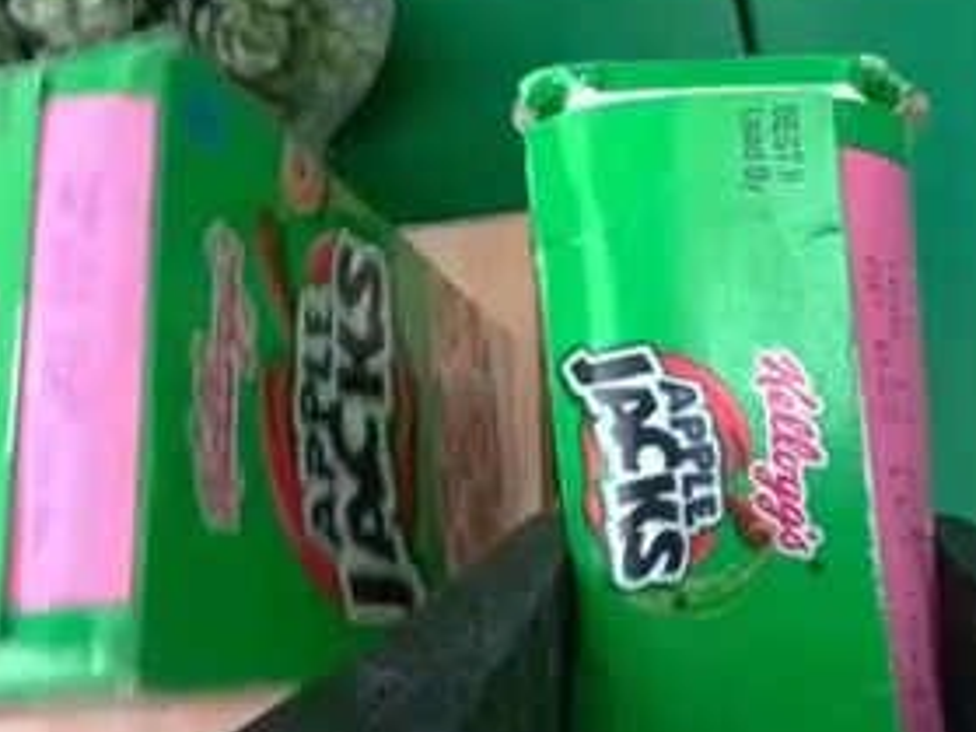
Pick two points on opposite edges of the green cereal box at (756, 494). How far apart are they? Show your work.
Actual size ≈ 3.0 cm
Opposite edges: (560, 506), (930, 484)
Size in pixels = √((930 − 560)² + (506 − 484)²) = 371 px
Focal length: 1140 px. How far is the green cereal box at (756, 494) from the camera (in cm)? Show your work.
Depth = focal length × actual size / size in pixels = 1140 × 3.0 / 371 = 9.2 cm
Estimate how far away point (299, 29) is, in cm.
22.8
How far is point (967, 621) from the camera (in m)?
0.09
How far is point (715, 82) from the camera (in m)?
0.10
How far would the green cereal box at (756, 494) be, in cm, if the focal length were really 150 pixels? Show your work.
Depth = focal length × actual size / size in pixels = 150 × 3.0 / 371 = 1.2 cm
